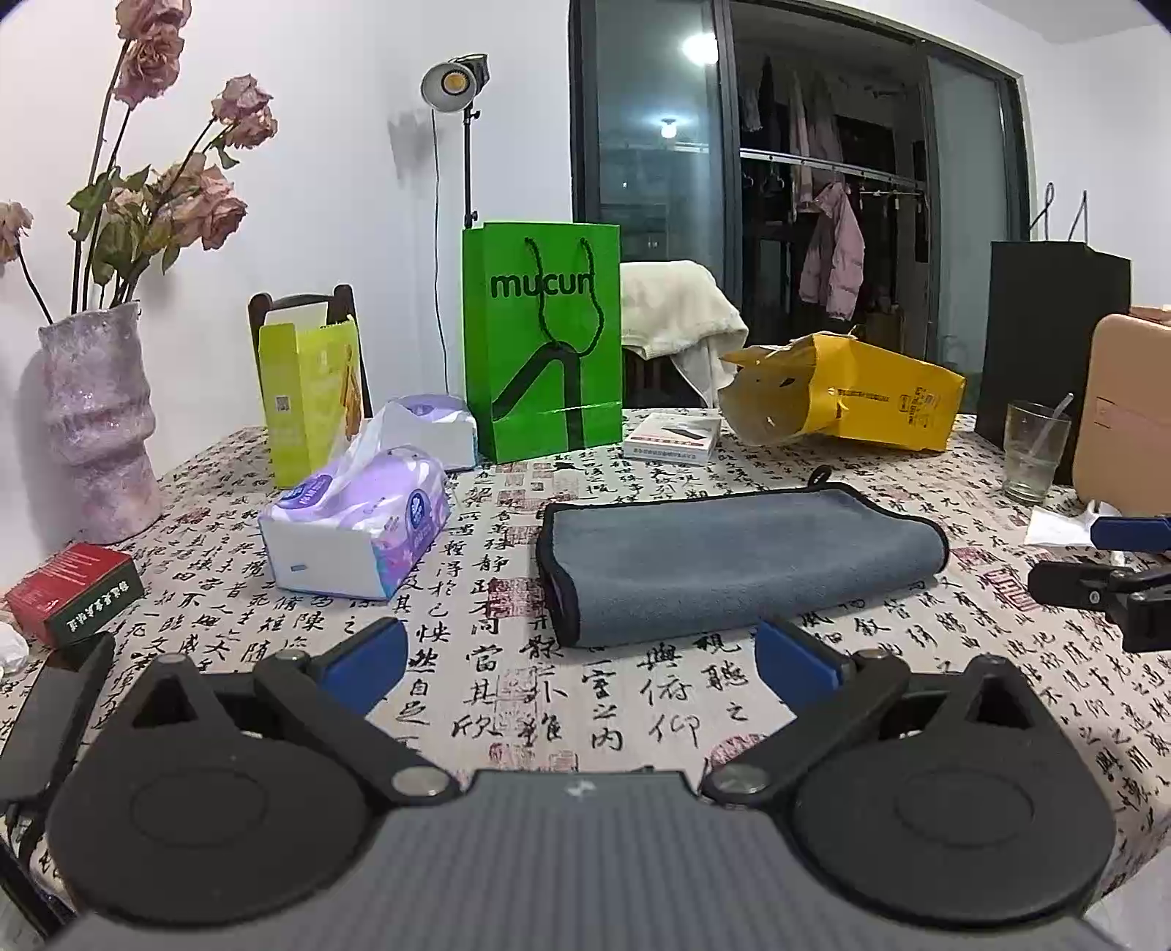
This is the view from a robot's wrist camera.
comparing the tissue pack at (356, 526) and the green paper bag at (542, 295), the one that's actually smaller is the tissue pack.
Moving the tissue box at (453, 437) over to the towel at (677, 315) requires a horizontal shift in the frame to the right.
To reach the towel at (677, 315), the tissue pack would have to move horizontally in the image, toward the right.
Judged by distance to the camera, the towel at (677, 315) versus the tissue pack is farther.
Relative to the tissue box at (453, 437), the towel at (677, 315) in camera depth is farther.
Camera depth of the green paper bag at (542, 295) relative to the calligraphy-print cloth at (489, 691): farther.
